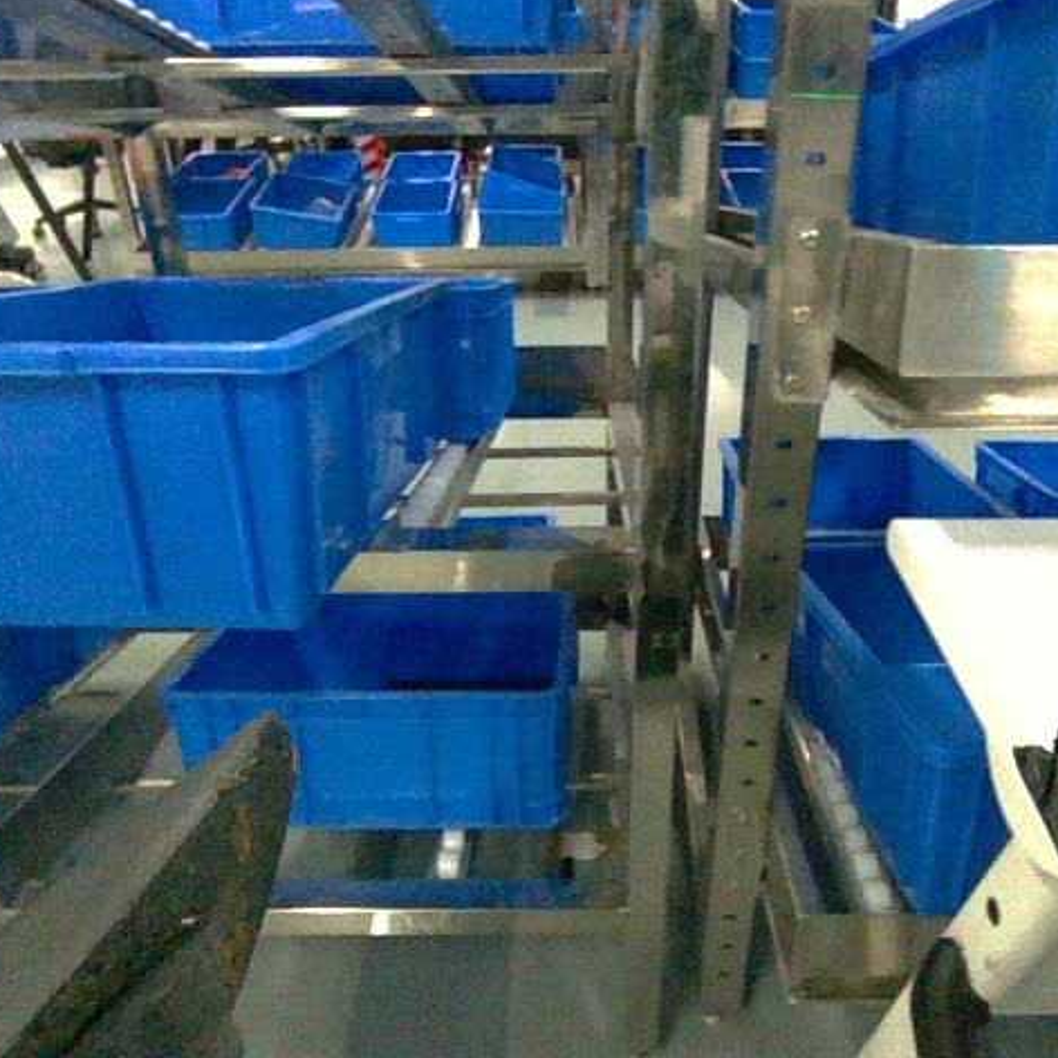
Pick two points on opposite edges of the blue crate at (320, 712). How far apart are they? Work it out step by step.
Actual size ~ 41.3 cm
Edge pixels: (169, 714), (568, 709)
Size in the image = sqrt((568 - 169)**2 + (714 - 709)**2) = 399 px
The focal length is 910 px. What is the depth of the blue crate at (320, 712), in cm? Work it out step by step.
Distance from the camera = focal length * actual size / size in the image = 910 * 41.3 / 399 = 94.2 cm
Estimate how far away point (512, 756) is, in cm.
95.9
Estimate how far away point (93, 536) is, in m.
0.517
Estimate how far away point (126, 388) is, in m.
0.481
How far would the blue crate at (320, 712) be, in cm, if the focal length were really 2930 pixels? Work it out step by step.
Distance from the camera = focal length * actual size / size in the image = 2930 * 41.3 / 399 = 303.3 cm
